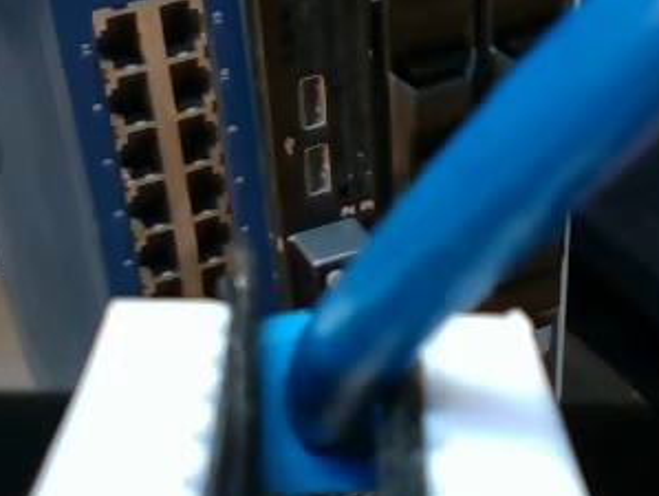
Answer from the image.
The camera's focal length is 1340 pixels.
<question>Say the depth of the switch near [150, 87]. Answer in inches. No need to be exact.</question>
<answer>Roughly 12 inches from the viewpoint.</answer>
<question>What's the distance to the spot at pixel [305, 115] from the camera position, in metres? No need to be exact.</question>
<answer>Maybe 0.33 metres.</answer>
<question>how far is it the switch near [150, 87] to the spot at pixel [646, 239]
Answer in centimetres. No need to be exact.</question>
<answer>Around 33 centimetres.</answer>
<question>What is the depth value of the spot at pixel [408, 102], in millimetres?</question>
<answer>About 331 millimetres from the camera.</answer>
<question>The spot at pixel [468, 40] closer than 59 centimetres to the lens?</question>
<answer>Yes.</answer>
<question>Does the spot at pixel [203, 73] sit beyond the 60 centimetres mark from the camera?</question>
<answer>No.</answer>
